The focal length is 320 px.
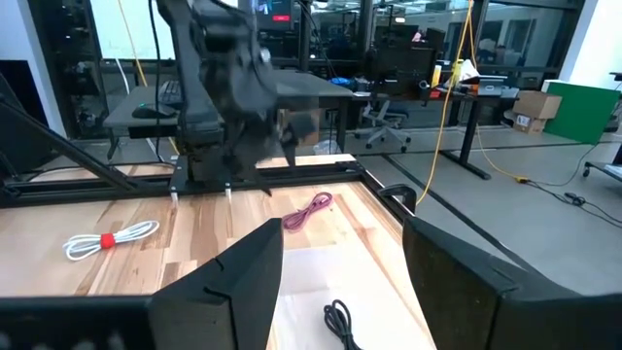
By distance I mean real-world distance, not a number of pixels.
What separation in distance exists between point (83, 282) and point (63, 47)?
3.339m

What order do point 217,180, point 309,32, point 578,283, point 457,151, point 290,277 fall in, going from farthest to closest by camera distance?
1. point 457,151
2. point 578,283
3. point 309,32
4. point 217,180
5. point 290,277

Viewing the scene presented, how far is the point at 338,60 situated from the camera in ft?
11.159

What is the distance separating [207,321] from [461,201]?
2730 mm

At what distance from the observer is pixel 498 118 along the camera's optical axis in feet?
14.946

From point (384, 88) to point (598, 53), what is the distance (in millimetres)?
3635

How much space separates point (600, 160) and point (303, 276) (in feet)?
14.826

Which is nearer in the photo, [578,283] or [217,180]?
[217,180]

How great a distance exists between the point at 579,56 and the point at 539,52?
46.4cm

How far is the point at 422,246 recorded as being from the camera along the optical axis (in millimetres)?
89

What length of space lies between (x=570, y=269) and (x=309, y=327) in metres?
2.101

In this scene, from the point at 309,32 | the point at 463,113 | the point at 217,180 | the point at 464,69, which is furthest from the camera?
the point at 463,113

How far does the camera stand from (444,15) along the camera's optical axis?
3.494m

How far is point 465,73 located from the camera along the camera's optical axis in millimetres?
2701

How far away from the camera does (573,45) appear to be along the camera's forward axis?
13.608 ft

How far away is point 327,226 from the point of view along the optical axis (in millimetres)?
584

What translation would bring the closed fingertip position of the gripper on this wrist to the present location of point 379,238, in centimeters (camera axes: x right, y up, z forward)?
(9.9, -9.4, 44.9)

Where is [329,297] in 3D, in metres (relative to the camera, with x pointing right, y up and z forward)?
(0.017, -0.166, 0.424)

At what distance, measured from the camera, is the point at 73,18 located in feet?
8.835

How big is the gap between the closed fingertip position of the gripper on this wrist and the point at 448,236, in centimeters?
3.4

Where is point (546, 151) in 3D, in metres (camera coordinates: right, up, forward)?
(2.820, 0.293, 3.847)

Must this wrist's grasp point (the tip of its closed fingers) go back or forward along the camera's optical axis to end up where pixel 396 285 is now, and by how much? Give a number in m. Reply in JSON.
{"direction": "forward", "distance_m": 0.345}

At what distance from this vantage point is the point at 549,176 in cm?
309.7

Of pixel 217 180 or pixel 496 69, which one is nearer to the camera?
pixel 217 180

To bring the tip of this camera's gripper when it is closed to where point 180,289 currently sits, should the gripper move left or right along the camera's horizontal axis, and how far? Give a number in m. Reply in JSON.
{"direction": "left", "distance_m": 0.036}

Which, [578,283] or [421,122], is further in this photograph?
[421,122]

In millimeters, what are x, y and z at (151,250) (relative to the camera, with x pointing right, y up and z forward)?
(-260, -118, 491)
